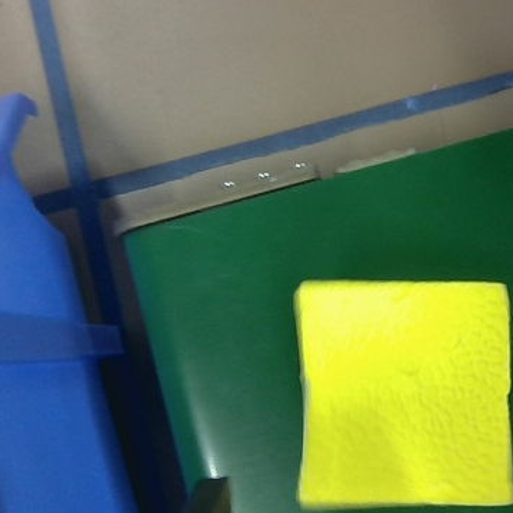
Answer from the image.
Can I get the width of the yellow block?
70 mm
